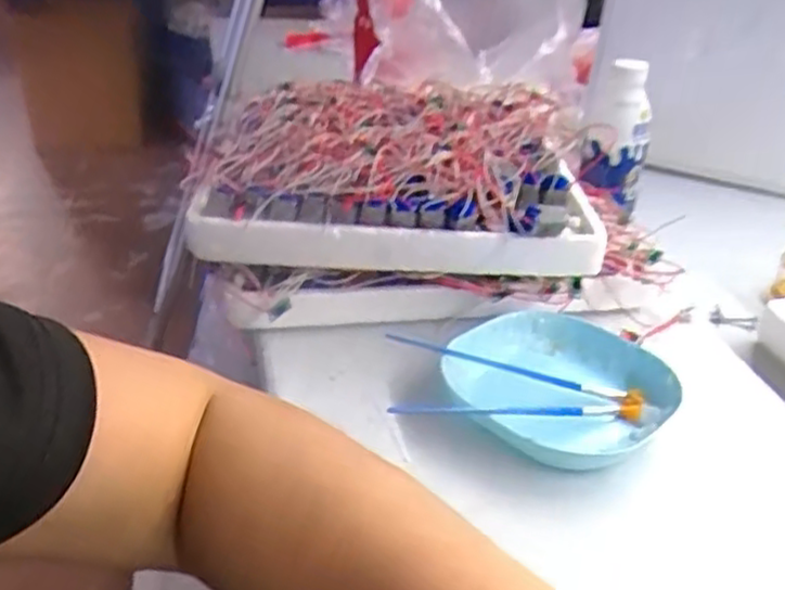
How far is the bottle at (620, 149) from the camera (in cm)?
74.3
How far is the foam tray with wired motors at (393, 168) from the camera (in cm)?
64.9
